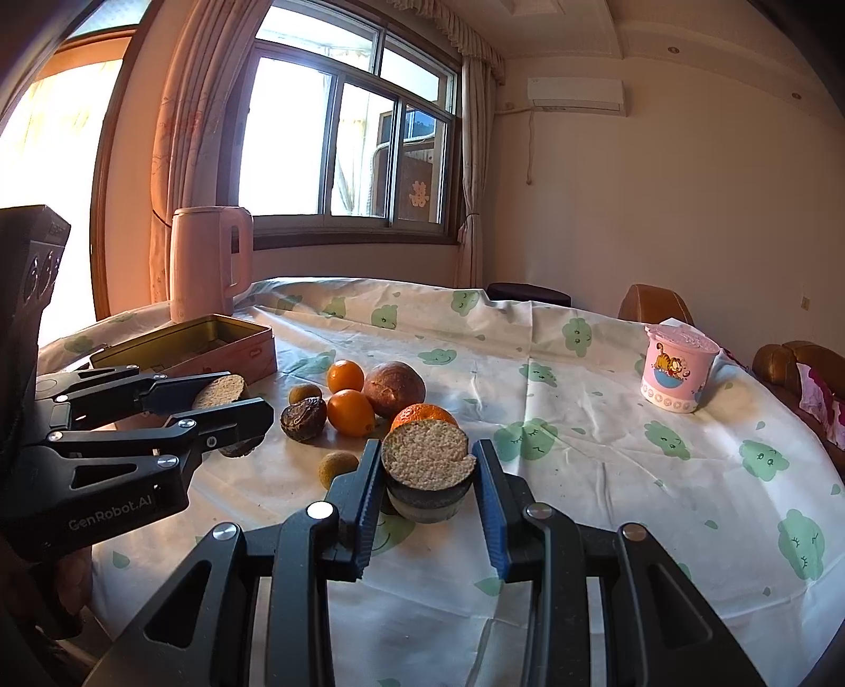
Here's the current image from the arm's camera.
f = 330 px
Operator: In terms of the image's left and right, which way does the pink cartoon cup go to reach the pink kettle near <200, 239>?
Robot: left
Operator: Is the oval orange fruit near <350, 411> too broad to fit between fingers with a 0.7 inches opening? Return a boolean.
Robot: True
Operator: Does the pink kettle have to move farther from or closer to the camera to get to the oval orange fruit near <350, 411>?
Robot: closer
